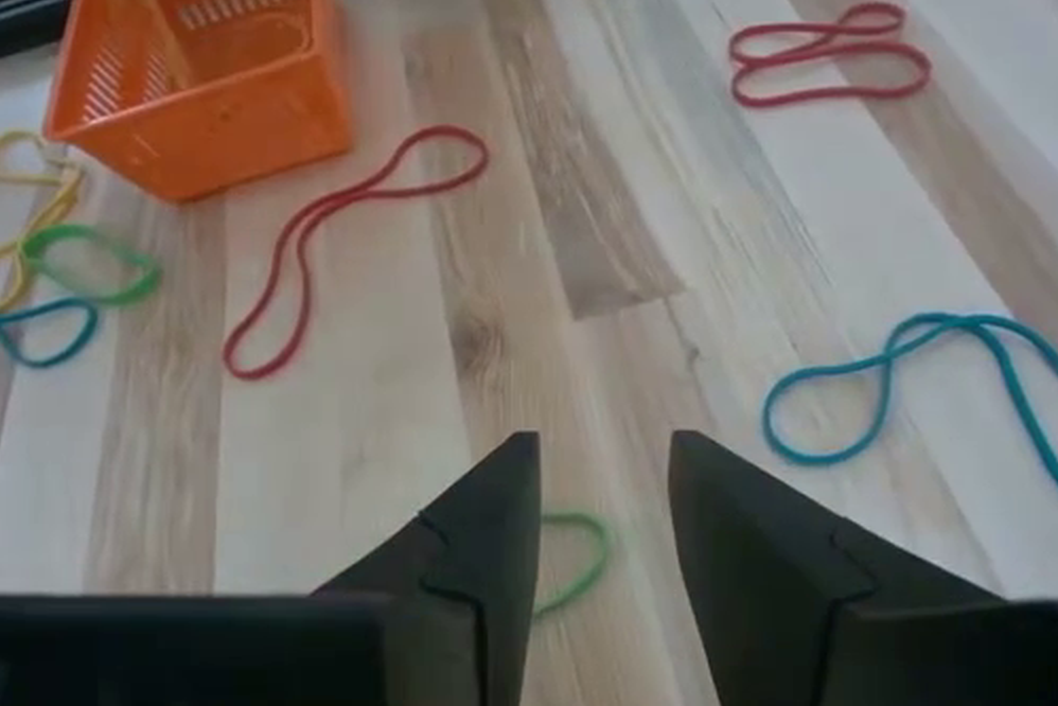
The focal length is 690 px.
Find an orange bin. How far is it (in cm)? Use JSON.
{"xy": [196, 136], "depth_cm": 27.0}
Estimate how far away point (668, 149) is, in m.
0.273
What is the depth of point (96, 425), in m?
0.255
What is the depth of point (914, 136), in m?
0.255
